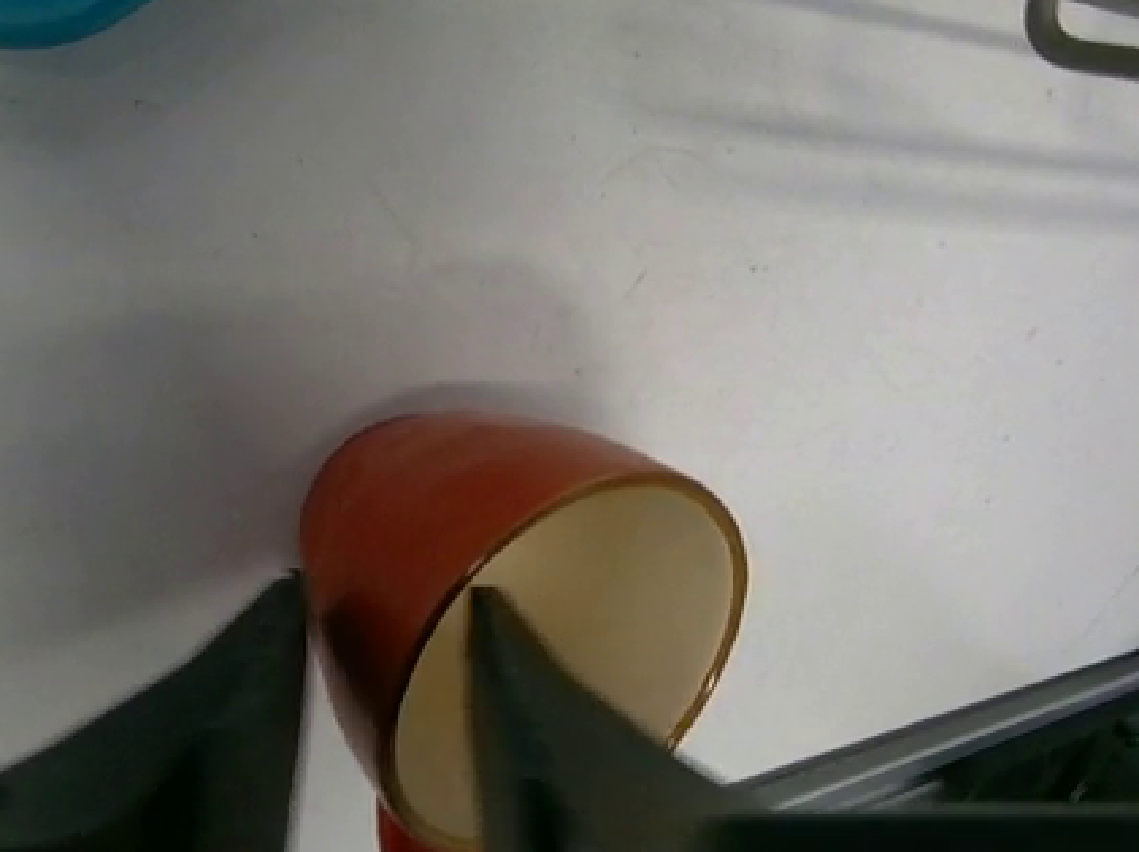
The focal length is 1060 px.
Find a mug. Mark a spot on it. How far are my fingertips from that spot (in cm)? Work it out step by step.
Where the fingertips would meet: at (384, 601), depth ≈ 14.9 cm
Mug: at (612, 550), depth ≈ 15.5 cm
Forward = object depth − fingertip depth = 15.5 − 14.9 = 0.6 cm
Right of the fingertips ≈ 3.3 cm
Down from the fingertips ≈ -0.7 cm
Distance = √(forward² + right² + down²) = √(0.6² + 3.3² + (-0.7)²) = 3.4 cm
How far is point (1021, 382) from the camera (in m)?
0.295
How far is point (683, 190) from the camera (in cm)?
19.7
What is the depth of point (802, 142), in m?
0.208
